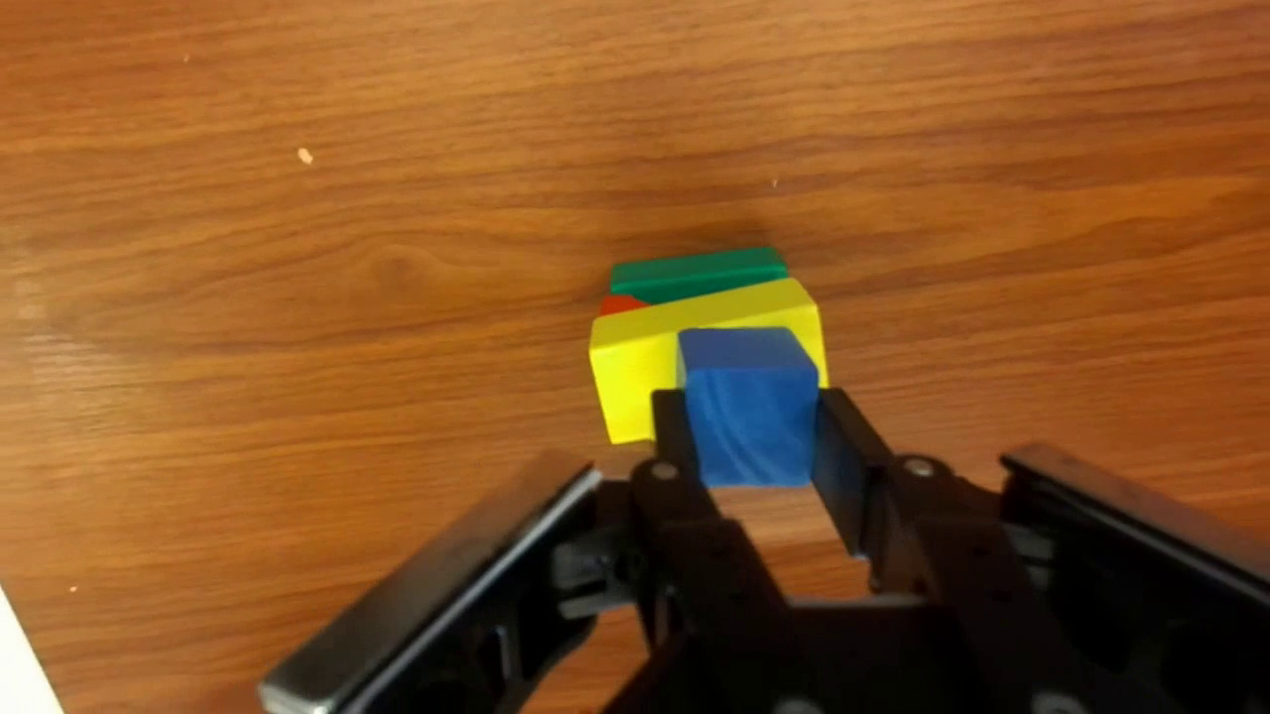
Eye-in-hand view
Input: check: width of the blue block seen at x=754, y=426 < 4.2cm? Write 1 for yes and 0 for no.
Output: 1
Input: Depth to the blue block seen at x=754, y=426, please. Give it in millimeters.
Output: Maybe 159mm.
